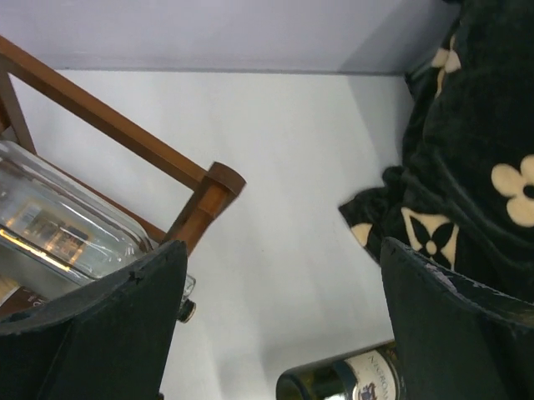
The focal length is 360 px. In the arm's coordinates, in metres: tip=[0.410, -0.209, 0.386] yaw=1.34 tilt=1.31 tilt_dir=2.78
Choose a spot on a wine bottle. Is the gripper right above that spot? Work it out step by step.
Wine bottle: at (358, 375)
Going straight down, the gripper lands at: (162, 318)
Error right in the picture: about 0.189 m
Error up in the picture: about -0.065 m
Picture right, in the arm's axes = (cos(yaw), sin(yaw)) = (cos(1.34), sin(1.34)) = (0.229, 0.973)
Picture up, in the arm's axes = (-sin(yaw), cos(yaw)) = (-0.973, 0.229)
Move = error right * picture right + error up * picture up = 0.189 * (0.229, 0.973) + (-0.065) * (-0.973, 0.229) = (0.107, 0.169) m
Goal = tip + move = (0.410, -0.209) + (0.107, 0.169) = (0.517, -0.040) m
Distance to move = sqrt(0.107^2 + 0.169^2) = 0.200 m
Lined up (within 0.02 m)? 0.200 >= 0.02, so no
